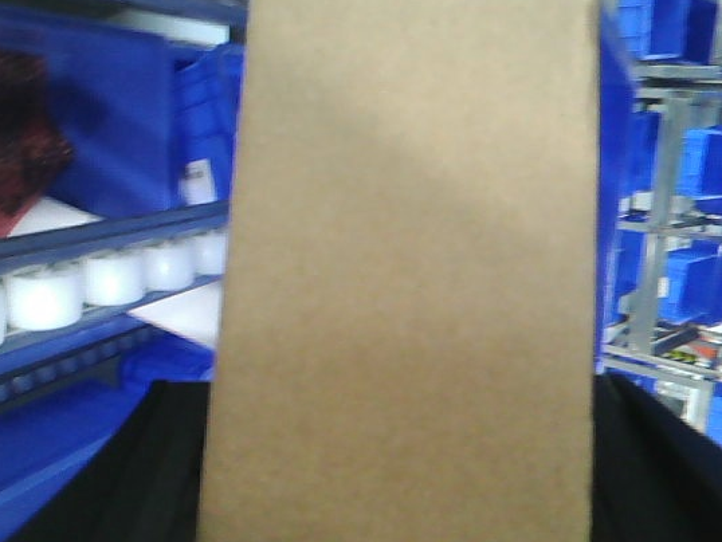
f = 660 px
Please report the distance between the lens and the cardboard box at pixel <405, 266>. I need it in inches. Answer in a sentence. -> The cardboard box at pixel <405, 266> lies at roughly 3.5in from the camera.
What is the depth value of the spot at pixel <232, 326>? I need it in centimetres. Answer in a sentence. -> Seen from the camera, the spot at pixel <232, 326> lies at a depth of 9.0cm.
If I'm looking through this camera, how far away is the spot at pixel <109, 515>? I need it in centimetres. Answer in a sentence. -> From the lens, the spot at pixel <109, 515> is about 8.0cm away.
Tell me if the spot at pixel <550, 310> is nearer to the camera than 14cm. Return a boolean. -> True
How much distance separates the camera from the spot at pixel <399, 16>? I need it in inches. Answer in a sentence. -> The spot at pixel <399, 16> is at a depth of 3.5in.
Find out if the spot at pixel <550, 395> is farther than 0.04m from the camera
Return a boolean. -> True
